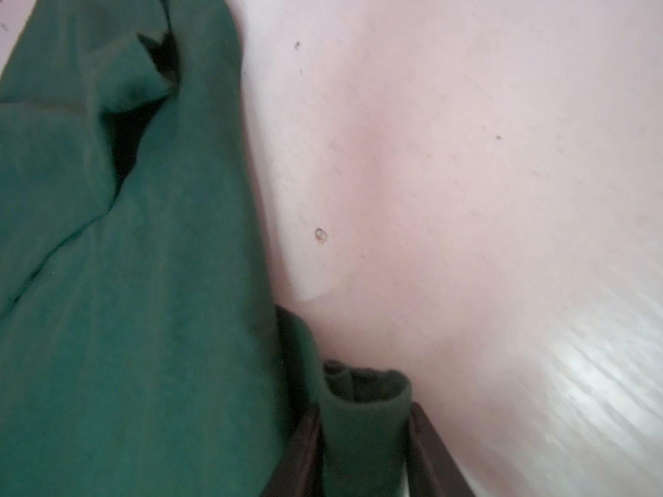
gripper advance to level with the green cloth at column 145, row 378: 3.0 centimeters
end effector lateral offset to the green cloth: 9.4 centimeters to the left
